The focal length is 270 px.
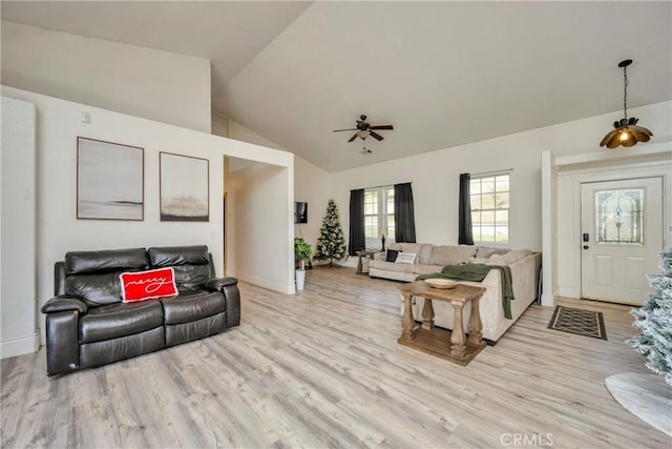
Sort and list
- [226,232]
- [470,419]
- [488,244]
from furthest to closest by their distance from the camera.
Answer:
[226,232], [488,244], [470,419]

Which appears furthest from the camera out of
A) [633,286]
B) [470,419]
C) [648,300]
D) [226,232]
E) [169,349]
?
[226,232]

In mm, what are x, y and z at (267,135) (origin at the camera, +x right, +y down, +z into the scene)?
(-1855, -2407, 7266)

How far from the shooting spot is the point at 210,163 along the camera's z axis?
414 centimetres

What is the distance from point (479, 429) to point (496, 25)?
4070 millimetres

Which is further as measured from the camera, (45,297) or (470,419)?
(45,297)

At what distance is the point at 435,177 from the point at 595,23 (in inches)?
142

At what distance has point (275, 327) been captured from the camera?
3.34 meters

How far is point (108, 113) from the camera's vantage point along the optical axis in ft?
10.8

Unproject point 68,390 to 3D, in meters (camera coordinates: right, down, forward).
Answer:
(-2.04, 1.27, 2.06)

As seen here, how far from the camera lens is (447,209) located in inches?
243

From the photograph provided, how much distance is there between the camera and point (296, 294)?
4.89 meters

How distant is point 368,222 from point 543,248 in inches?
171

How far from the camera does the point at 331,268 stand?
802cm

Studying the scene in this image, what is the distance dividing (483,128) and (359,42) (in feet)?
9.69

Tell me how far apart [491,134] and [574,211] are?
200 cm

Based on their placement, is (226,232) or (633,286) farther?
(226,232)

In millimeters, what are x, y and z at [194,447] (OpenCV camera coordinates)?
(-799, 1259, 1523)

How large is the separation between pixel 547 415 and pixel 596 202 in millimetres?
4309

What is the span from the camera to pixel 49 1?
306cm

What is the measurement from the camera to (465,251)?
5.55 meters

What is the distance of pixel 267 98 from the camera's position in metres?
5.68

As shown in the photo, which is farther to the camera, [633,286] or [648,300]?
[633,286]
